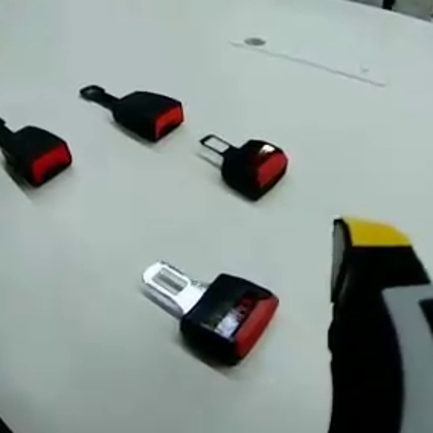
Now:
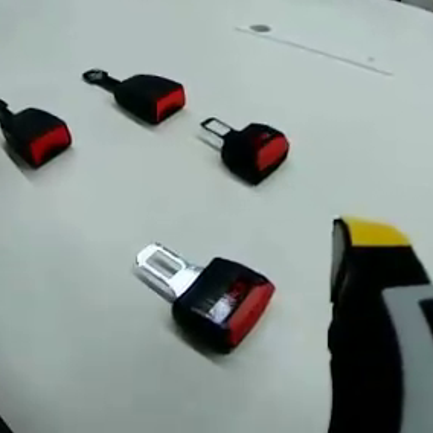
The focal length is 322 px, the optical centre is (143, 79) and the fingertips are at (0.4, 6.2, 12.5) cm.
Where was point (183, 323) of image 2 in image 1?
[192, 338]
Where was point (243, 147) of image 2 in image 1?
[242, 164]
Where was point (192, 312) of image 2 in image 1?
[201, 328]
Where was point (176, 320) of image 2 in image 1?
[184, 336]
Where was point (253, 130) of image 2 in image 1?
[252, 146]
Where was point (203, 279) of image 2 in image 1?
[210, 295]
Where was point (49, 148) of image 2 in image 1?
[50, 167]
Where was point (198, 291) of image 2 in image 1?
[206, 307]
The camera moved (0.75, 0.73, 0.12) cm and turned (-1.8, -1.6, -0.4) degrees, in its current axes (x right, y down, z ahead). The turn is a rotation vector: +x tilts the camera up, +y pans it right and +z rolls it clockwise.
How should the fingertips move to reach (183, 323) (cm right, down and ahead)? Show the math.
Match in image 1: (192, 338)
Lens distortion: too large to triangulate
Estimated depth ≈ 14.0 cm
Right of the camera ≈ 2.2 cm
Down from the camera ≈ 13.6 cm
Offset = (right, down, depth) - fingertips = (2.2, 13.6, 14.0) - (0.4, 6.2, 12.5) = (1.8, 7.4, 1.5) cm
Between the fingers? no
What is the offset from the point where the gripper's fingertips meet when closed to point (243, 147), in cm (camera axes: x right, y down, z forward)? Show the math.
Match in image 1: (242, 164)
Lens distortion: small
Corrected for the turn = (242, 164) rotated by (1.8, 1.6, 0.4) degrees = (251, 155)
Parallax in x = 251 - 243 = 8 px, too small to triangulate
Estimated depth ≈ 25.1 cm
Right of the camera ≈ 8.2 cm
Down from the camera ≈ 5.5 cm
Offset = (right, down, depth) - fingertips = (8.2, 5.5, 25.1) - (0.4, 6.2, 12.5) = (7.8, -0.7, 12.6) cm
Between the fingers? no
